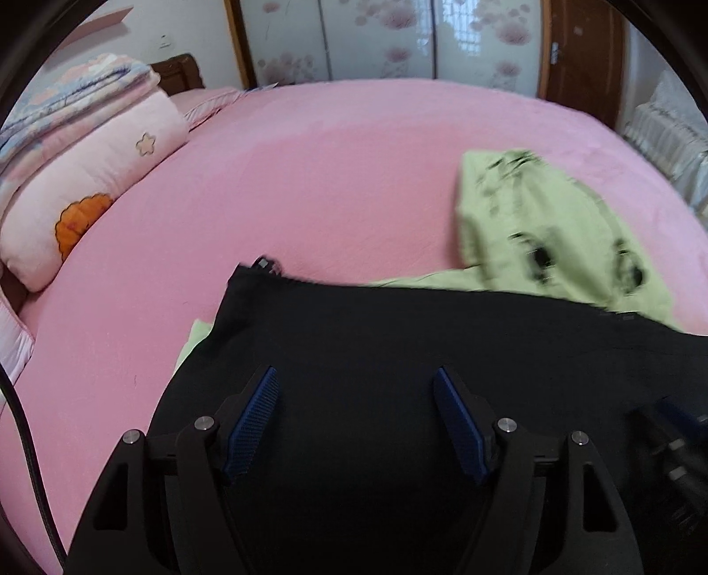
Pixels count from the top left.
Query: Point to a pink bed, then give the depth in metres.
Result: x=309, y=176, 0.276 m
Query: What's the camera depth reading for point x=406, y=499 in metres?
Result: Approx. 0.080 m.
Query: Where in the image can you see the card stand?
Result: I don't see any card stand in this image.
